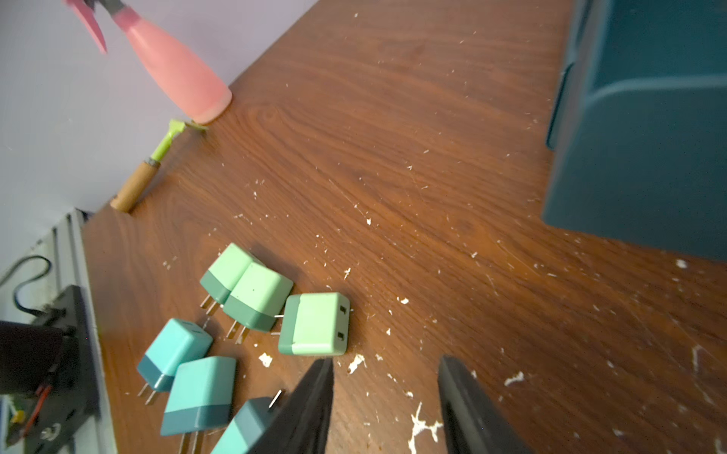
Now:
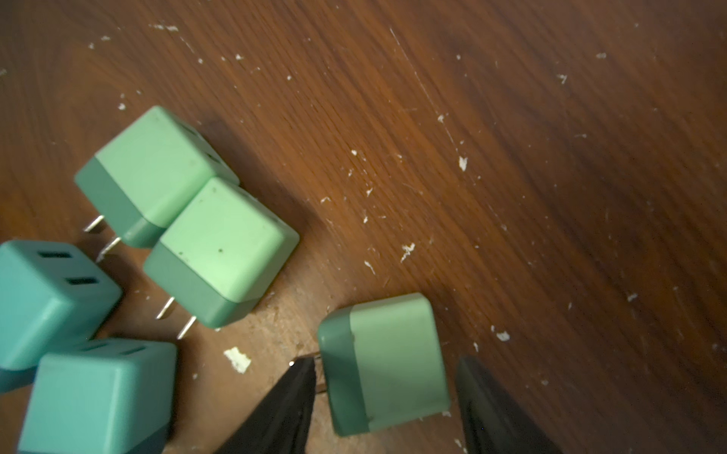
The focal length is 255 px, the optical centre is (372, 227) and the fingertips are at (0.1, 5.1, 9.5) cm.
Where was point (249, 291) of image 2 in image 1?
[266, 306]
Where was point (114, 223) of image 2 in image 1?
[213, 295]
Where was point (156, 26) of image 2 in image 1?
[234, 217]
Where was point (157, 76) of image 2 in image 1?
[234, 236]
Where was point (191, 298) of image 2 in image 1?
[242, 316]
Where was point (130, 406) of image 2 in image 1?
[213, 379]
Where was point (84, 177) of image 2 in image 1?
[203, 280]
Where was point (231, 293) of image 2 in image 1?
[258, 307]
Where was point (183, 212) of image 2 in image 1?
[239, 280]
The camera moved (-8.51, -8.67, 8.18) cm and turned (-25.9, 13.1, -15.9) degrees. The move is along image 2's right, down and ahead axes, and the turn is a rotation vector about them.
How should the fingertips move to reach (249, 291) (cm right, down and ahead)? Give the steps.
Same point in image 1: (266, 306)
Lens distortion: small
With the camera's turn undone = (266, 306) rotated by (25.9, -13.1, 15.9) degrees = (187, 146)
Parallax in y = 146 - 291 = -145 px
Pixels from centre = 146 - 227 = -81 px
Depth = (focal length * move down - pixels from centre * move ahead) / parallax = (255 * (-8.67) - (-81) * 8.18) / (-145) = (-2210.85 - (-662.58)) / (-145) = -1548.27 / (-145) = 10.7 cm
Right of the camera ≈ -5.2 cm
Down from the camera ≈ 2.5 cm
From the fingertips = (right, down, depth) - fingertips = (-5.2, 2.5, 10.7) - (0.1, 5.1, 9.5) = (-5.3, -2.6, 1.2) cm
Is that point where the fingertips would close? no
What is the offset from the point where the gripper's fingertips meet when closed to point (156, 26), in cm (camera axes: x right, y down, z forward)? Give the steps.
Same point in image 1: (234, 217)
Lens distortion: small
With the camera's turn undone = (234, 217) rotated by (25.9, -13.1, 15.9) degrees = (138, 9)
Parallax in x = 138 - 156 = -18 px
Pixels from centre = 138 - 372 = -234 px
Depth = (focal length * move right - pixels from centre * move ahead) / parallax = (255 * (-8.51) - (-234) * 8.18) / (-18) = (-2170.05 - (-1914.12)) / (-18) = -255.93 / (-18) = 14.2 cm
Right of the camera ≈ -12.1 cm
Down from the camera ≈ -10.5 cm
From the fingertips = (right, down, depth) - fingertips = (-12.1, -10.5, 14.2) - (0.1, 5.1, 9.5) = (-12.2, -15.6, 4.7) cm
Is that point where the fingertips would close? no
